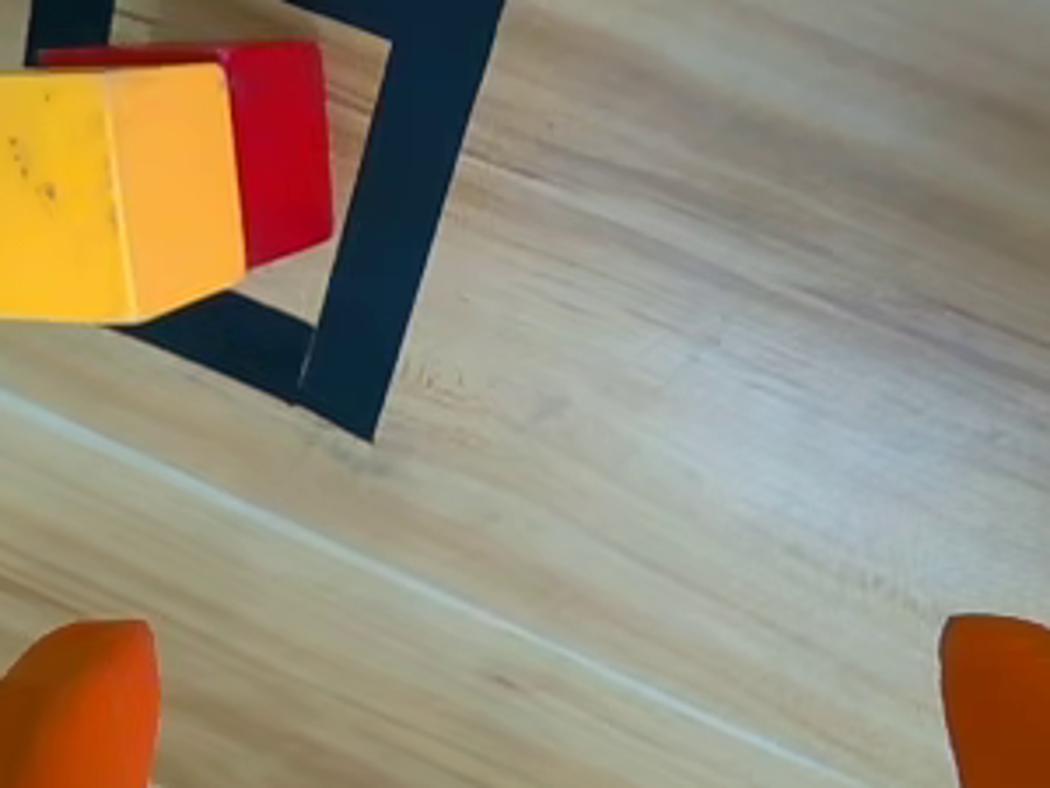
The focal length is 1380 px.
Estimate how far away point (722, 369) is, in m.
0.28
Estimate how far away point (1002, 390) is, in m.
0.26
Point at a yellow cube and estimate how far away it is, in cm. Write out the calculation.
Pixel: (82, 190)
Edge pixels: (65, 71), (85, 319)
Apparent size = √((85 - 65)² + (319 - 71)²) = 249 px
Real size ≈ 3.9 cm
Depth = focal length × real size / apparent size = 1380 × 3.9 / 249 = 21.6 cm
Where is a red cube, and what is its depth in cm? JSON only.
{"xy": [274, 78], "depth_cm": 26.0}
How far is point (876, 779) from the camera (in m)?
0.30
